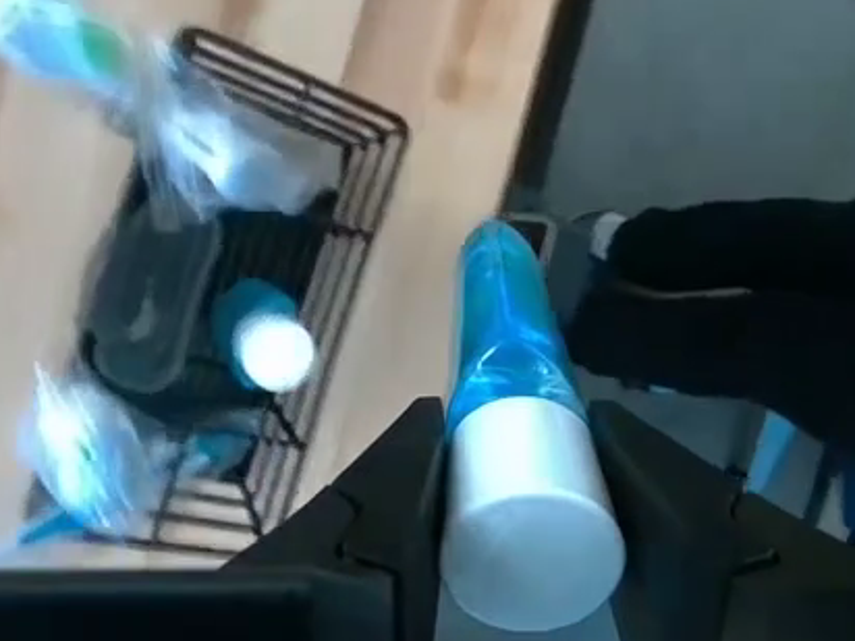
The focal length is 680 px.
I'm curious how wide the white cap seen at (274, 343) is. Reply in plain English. My estimate is 1.0 inches.
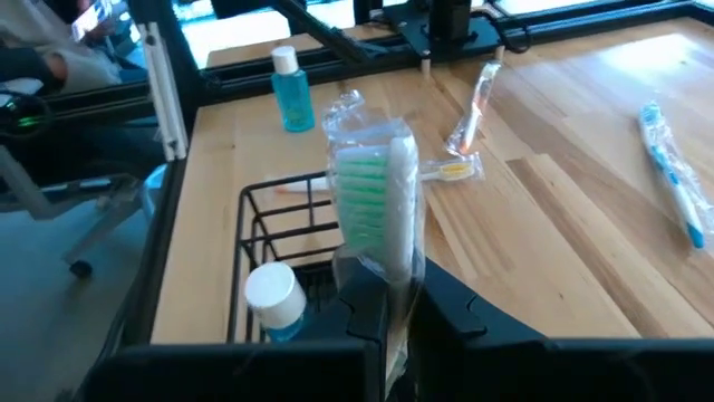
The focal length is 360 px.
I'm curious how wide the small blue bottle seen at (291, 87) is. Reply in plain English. My estimate is 1.4 inches.
